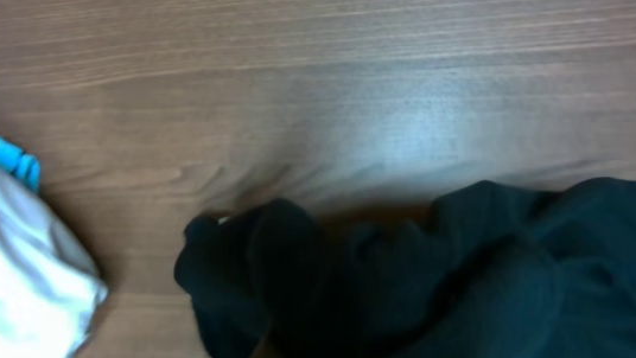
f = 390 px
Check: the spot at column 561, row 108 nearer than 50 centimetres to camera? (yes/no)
yes

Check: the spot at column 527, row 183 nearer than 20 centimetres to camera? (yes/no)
no

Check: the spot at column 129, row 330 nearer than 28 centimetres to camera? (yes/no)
no

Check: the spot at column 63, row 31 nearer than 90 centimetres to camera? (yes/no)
yes

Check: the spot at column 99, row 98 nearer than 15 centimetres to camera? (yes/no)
no

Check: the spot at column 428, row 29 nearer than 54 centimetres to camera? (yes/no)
yes

